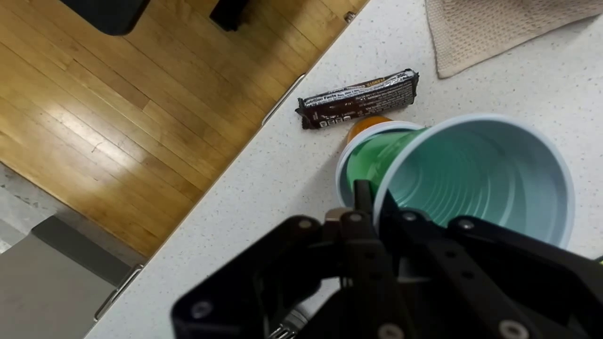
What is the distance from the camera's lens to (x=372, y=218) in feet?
0.44

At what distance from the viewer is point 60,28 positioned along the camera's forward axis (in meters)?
1.11

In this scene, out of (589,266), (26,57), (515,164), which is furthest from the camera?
(26,57)

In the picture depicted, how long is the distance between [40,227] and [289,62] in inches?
43.76

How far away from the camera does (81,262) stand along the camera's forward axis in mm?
1314

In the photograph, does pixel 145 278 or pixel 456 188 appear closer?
pixel 456 188

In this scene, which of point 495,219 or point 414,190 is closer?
point 495,219

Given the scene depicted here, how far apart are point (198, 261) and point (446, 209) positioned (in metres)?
0.33

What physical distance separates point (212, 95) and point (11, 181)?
2.836 ft

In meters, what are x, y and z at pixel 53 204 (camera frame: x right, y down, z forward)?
(-0.972, 0.135, 1.344)

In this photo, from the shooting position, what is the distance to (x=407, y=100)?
35.4 cm

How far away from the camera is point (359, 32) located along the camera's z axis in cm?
34.8

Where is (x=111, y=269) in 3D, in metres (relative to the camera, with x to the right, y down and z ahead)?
(-0.764, 0.397, 1.376)

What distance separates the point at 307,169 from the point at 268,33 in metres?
0.83

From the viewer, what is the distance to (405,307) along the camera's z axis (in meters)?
0.08

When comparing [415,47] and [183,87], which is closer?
[415,47]

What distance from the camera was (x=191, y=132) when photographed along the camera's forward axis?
1.22m

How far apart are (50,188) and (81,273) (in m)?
0.35

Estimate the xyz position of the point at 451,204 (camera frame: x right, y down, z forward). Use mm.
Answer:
(101, 24, 236)

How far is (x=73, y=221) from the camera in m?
1.37

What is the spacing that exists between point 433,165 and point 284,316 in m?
0.19

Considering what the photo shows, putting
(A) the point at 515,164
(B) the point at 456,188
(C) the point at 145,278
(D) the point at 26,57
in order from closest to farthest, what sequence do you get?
1. (A) the point at 515,164
2. (B) the point at 456,188
3. (C) the point at 145,278
4. (D) the point at 26,57

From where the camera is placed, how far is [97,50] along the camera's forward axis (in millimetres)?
1132
